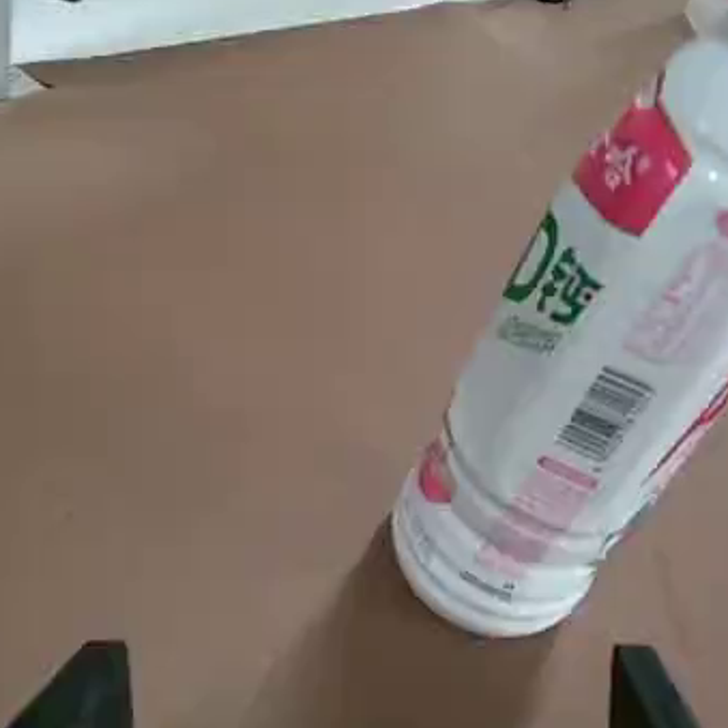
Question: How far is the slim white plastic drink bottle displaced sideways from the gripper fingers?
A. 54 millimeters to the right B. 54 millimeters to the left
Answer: A. 54 millimeters to the right

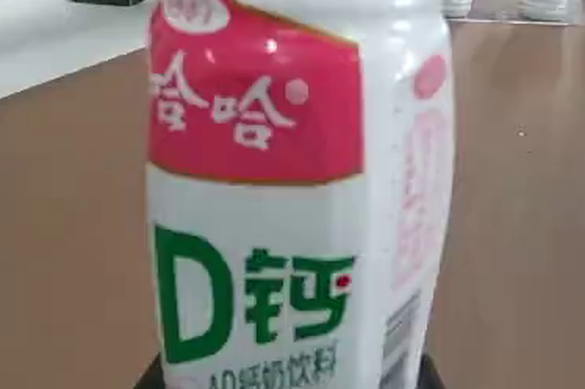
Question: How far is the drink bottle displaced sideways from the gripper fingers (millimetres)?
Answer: 5 millimeters to the right

